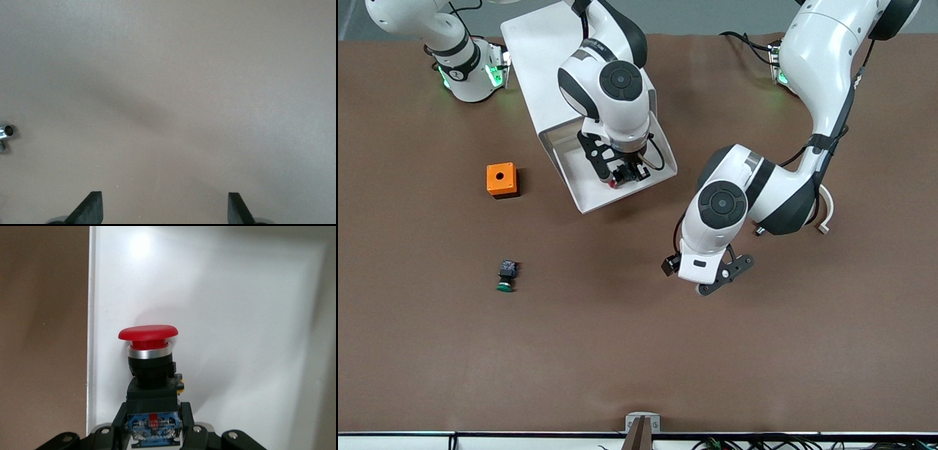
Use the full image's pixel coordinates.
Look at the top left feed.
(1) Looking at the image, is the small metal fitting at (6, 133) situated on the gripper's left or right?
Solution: I'd say left.
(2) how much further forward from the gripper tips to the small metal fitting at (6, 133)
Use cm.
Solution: Still 12.5 centimeters.
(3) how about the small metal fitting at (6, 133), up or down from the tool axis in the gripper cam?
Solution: Nudge it up.
